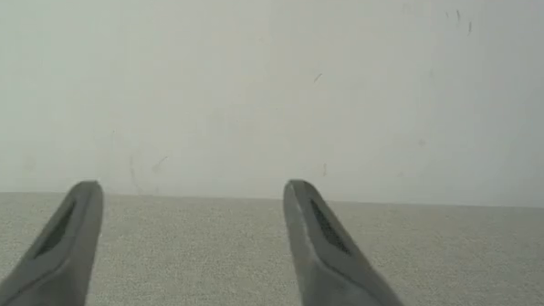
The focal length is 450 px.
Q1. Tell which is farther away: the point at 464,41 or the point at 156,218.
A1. The point at 464,41 is more distant.

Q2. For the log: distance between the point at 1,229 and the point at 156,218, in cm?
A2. It comes to 14.9 cm.

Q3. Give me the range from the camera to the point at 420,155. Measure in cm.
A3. Roughly 65.9 cm from the viewpoint.

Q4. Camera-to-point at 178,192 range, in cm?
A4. It's roughly 63.4 cm from the lens.

